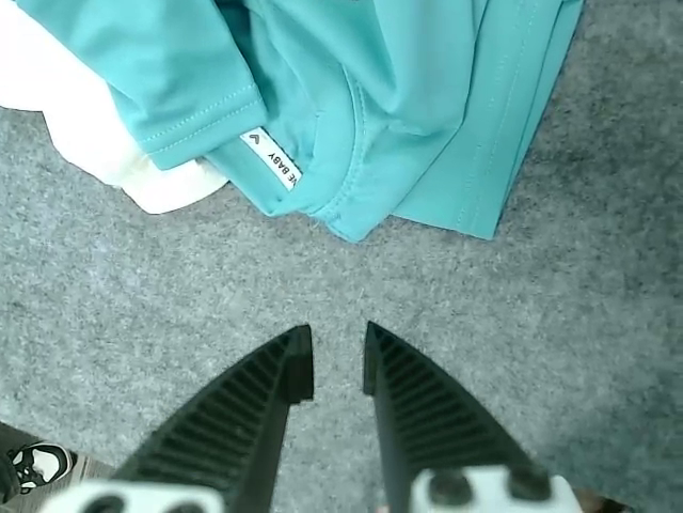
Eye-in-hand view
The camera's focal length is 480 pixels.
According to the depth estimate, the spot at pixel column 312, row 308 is 9.8 inches from the camera.
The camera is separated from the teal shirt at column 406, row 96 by 7.7 inches.
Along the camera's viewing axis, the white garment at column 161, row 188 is 9.1 inches out.
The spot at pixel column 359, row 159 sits 8.6 inches from the camera.
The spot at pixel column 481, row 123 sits 8.5 inches from the camera.
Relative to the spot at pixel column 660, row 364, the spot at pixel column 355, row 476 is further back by 1.5 inches.
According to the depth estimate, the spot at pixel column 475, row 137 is 8.6 inches from the camera.
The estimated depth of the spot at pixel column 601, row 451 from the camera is 9.2 inches.
